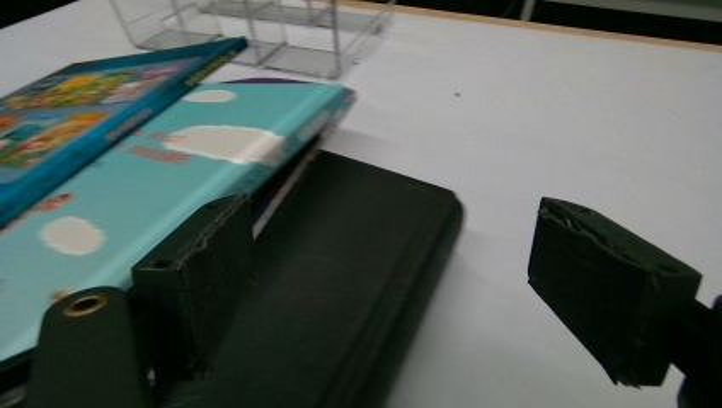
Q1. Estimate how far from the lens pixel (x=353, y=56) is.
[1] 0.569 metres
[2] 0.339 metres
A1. [2] 0.339 metres

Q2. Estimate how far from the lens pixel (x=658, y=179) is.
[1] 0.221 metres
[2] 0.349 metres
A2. [1] 0.221 metres

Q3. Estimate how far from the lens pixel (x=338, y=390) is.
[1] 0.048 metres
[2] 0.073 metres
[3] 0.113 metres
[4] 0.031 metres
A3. [3] 0.113 metres

